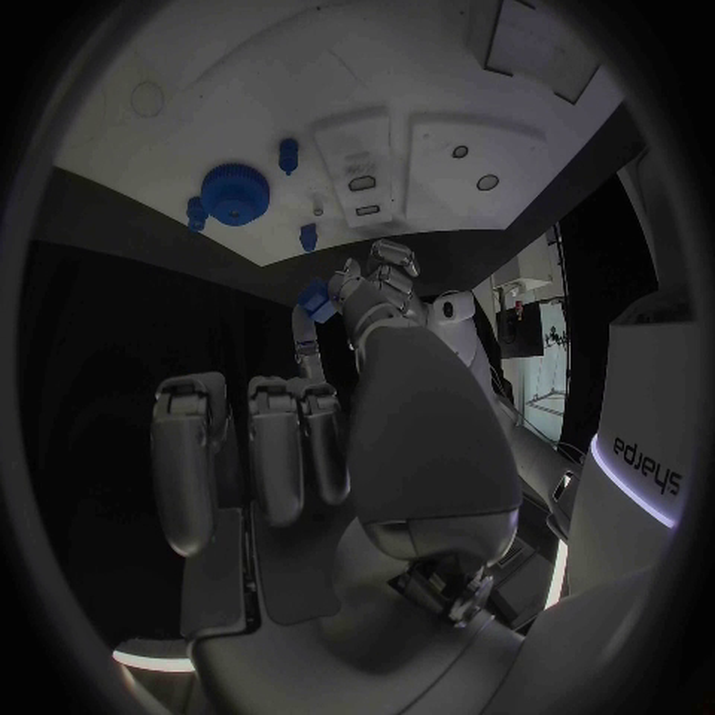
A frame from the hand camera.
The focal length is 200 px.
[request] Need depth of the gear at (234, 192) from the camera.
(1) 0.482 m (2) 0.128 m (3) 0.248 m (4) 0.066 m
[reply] 2
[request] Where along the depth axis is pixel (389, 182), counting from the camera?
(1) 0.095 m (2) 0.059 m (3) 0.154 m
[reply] 3
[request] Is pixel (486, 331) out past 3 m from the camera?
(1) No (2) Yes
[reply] 1
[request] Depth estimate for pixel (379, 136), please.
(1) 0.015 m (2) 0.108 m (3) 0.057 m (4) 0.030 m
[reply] 2
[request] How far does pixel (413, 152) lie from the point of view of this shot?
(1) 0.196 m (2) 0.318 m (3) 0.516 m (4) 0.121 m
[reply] 4
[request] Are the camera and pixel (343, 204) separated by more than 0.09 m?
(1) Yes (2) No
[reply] 1
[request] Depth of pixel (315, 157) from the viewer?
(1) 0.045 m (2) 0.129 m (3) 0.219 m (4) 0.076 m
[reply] 2
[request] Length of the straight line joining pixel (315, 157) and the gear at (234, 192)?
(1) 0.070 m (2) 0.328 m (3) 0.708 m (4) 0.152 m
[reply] 1
